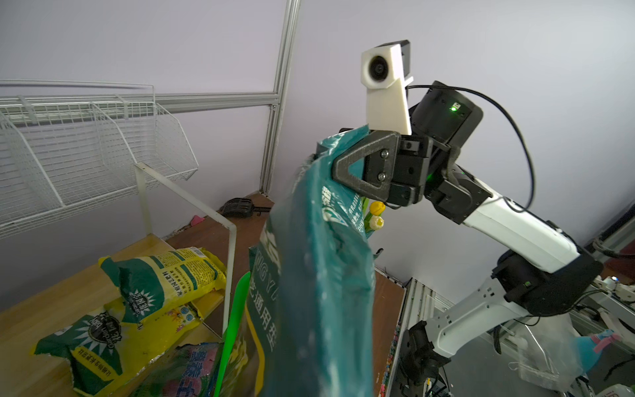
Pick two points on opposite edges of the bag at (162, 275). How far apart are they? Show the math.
Physical span ≈ 8.4 cm
Edges: (160, 254), (166, 310)
Apparent span = sqrt((166 - 160)^2 + (310 - 254)^2) = 56 px
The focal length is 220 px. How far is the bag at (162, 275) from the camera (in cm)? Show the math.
Depth = focal length * physical span / apparent span = 220 * 8.4 / 56 = 33.0 cm
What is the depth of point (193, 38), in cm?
52.4
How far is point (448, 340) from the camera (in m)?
0.077
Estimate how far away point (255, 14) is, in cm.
62.9
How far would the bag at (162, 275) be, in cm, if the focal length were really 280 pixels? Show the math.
Depth = focal length * physical span / apparent span = 280 * 8.4 / 56 = 42.0 cm
